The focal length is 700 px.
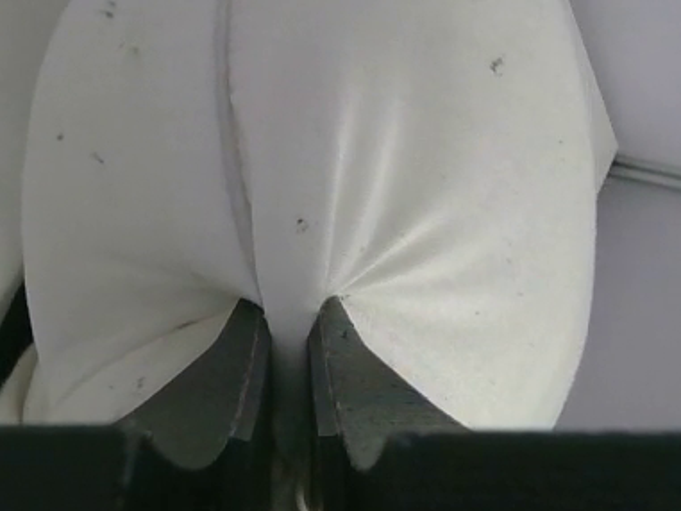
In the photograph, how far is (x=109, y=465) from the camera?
0.034 metres

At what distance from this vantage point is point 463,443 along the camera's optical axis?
0.034 metres

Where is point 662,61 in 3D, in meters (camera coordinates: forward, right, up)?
(0.850, 0.386, 0.234)

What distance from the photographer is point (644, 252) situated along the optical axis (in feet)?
3.527

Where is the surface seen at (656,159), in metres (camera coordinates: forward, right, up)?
(1.066, 0.472, 0.144)

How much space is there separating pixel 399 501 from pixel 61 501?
0.055 ft

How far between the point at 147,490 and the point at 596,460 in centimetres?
2.4

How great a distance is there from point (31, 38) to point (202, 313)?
0.257 m

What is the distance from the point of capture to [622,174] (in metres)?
1.125

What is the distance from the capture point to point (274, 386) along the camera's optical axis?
0.113m

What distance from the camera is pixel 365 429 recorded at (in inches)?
3.02

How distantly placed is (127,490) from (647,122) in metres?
1.061

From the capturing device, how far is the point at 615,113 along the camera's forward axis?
99.9 centimetres

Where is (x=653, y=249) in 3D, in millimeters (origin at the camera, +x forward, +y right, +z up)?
(1071, 466, 11)

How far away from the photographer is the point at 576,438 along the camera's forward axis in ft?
0.114

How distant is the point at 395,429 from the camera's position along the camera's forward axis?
7.7cm
